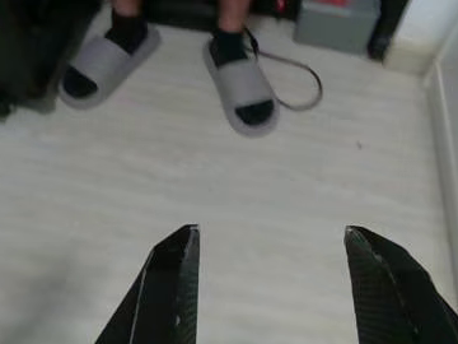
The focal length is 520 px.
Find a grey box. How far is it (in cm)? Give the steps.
Position in the image: (337, 21)
Edge pixels: (299, 11), (374, 26)
Span in pixels = √((374 - 299)² + (26 - 11)²) = 76 px
Actual span ≈ 16.7 cm
Depth = focal length × actual span / span in pixels = 520 × 16.7 / 76 = 114.3 cm
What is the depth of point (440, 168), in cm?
101.7
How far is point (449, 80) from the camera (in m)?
1.045
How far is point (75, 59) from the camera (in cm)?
105.4
